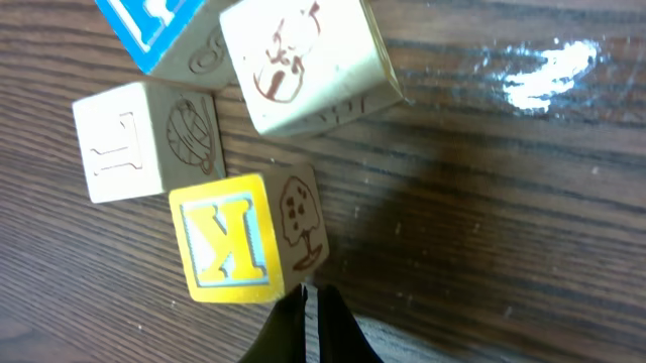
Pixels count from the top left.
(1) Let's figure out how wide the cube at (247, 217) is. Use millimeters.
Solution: That'd be about 40 millimeters.
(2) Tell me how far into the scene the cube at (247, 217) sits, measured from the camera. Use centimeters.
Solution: Estimated at 7.5 centimeters.
